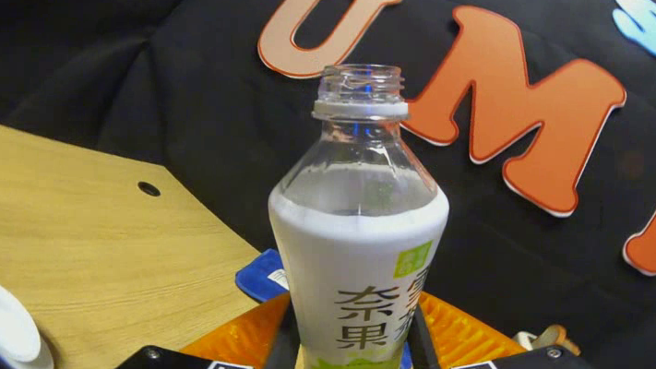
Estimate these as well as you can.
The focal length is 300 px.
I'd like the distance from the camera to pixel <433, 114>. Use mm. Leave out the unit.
457

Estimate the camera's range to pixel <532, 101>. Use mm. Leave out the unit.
389

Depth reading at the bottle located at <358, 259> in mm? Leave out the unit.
81

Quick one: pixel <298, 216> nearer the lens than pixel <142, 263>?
yes

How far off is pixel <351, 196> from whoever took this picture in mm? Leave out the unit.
85

